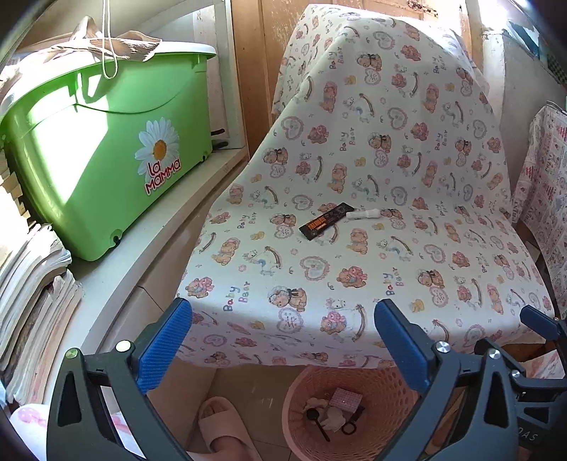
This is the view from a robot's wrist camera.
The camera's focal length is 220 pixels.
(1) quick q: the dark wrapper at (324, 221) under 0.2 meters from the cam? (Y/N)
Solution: N
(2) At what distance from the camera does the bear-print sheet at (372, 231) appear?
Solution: 0.279 meters
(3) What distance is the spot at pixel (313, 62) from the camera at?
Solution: 0.280 meters
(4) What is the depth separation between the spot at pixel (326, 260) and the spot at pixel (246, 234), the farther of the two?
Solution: 0.043 meters
